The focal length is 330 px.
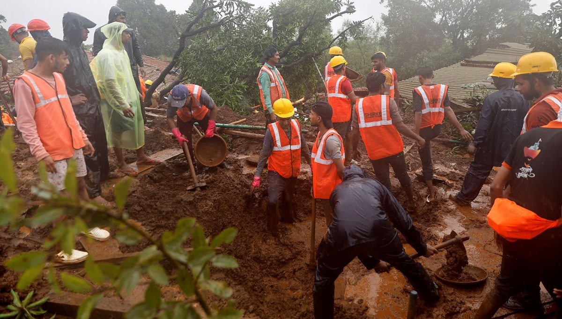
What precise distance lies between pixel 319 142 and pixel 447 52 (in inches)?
814

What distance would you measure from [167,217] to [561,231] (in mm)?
4010

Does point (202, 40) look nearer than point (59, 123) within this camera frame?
No

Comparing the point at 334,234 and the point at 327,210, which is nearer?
the point at 334,234

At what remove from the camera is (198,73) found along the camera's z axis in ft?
29.0

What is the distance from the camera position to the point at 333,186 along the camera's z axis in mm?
3891

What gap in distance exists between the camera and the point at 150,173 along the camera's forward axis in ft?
16.8

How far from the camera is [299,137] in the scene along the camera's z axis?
4.39 metres

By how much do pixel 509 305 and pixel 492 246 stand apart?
1164mm

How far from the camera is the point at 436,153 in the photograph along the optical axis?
7.57 meters

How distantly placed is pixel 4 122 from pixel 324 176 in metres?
9.15

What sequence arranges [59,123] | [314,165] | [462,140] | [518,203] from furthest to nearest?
[462,140] → [314,165] → [59,123] → [518,203]

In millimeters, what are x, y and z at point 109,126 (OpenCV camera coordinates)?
(-2471, -473, 4723)

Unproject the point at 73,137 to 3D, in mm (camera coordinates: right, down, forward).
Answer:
(-2086, -217, 3293)

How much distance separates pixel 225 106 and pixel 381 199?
6725 millimetres

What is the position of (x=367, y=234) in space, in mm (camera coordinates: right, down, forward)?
(683, 592, 2584)

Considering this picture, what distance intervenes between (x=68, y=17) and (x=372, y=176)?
5.06 meters

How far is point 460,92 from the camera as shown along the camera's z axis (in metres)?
10.1

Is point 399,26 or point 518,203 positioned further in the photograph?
point 399,26

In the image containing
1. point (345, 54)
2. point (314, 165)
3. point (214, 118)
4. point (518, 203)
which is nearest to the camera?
point (518, 203)

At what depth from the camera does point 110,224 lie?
30.7 inches

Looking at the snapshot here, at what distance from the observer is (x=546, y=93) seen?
10.4 ft

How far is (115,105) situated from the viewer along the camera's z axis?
180 inches
